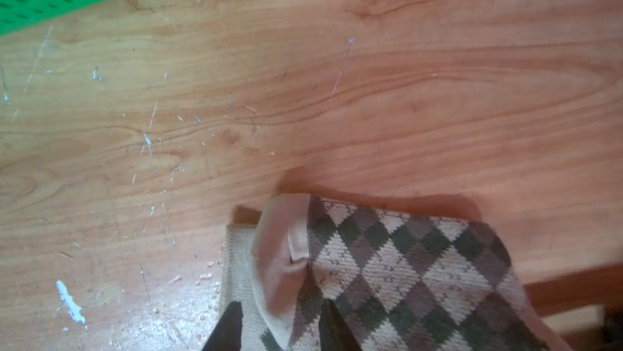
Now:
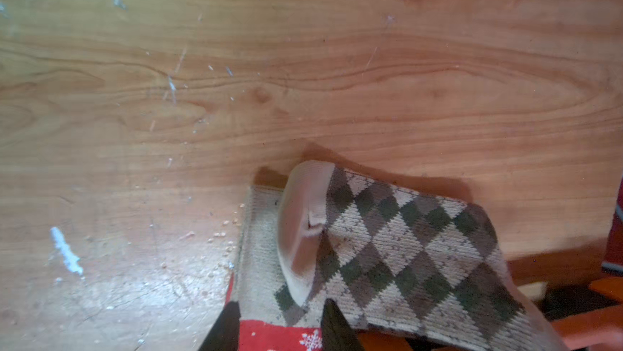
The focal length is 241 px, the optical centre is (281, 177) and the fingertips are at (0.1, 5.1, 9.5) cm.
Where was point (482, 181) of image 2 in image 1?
[490, 192]
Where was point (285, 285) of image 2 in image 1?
[268, 328]
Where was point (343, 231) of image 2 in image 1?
[328, 264]
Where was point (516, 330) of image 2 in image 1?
out of view
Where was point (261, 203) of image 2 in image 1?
[239, 242]
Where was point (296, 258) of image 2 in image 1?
[275, 299]
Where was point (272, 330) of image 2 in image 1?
out of view
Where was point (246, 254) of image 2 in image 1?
[227, 296]
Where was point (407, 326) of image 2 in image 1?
out of view
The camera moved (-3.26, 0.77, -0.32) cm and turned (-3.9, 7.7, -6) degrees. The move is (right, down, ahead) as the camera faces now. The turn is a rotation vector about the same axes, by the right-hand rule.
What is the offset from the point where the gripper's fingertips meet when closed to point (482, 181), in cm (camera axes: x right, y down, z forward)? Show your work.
Match in image 1: (490, 192)
Lens distortion: small
With the camera's turn undone = (490, 192) rotated by (3.9, -7.7, 6) degrees = (437, 193)
Shift in x = 437 - 482 = -45 px
Pixels from centre = 437 - 281 = 156 px
Depth = (focal length * move right - pixels from centre * move ahead) / shift = (241 * (-3.26) - 156 * (-0.32)) / (-45) = (-785.66 - (-49.92)) / (-45) = -735.74 / (-45) = 16.3 cm
Right of the camera = (x - centre x) * depth / focal length = (482 - 281) * 16.3 / 241 = 13.6 cm
Down from the camera = (y - centre y) * depth / focal length = (181 - 177) * 16.3 / 241 = 0.3 cm
From the fingertips = (right, down, depth) - fingertips = (13.6, 0.3, 16.3) - (0.1, 5.1, 9.5) = (13.5, -4.8, 6.8) cm
Between the fingers? no
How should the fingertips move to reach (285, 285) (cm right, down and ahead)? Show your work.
Match in image 1: (268, 328)
Lens distortion: small
With the camera's turn undone = (268, 328) rotated by (3.9, -7.7, 6) degrees = (222, 305)
Shift in x = 222 - 285 = -63 px
Pixels from centre = 222 - 281 = -59 px
Depth = (focal length * move right - pixels from centre * move ahead) / shift = (241 * (-3.26) - (-59) * (-0.32)) / (-63) = (-785.66 - 18.88) / (-63) = -804.54 / (-63) = 12.8 cm
Right of the camera ~ 0.2 cm
Down from the camera ~ 5.4 cm
From the fingertips = (right, down, depth) - fingertips = (0.2, 5.4, 12.8) - (0.1, 5.1, 9.5) = (0.1, 0.3, 3.3) cm
Between the fingers? no
